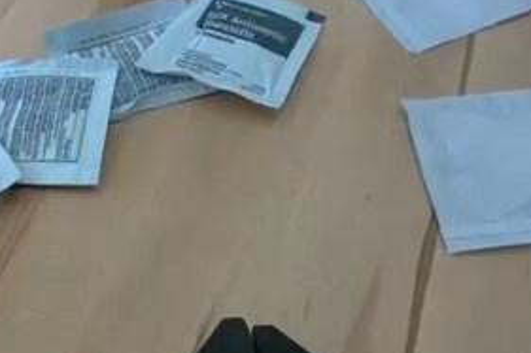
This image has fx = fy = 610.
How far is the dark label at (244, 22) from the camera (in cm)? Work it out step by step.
Real size ≈ 3.6 cm
Edges: (206, 9), (297, 41)
Size in pixels = √((297 - 206)² + (41 - 9)²) = 96 px
Distance = focal length · real size / size in pixels = 610 · 3.6 / 96 = 22.9 cm
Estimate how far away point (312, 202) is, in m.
0.19
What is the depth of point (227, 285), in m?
0.18
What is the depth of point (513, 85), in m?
0.21
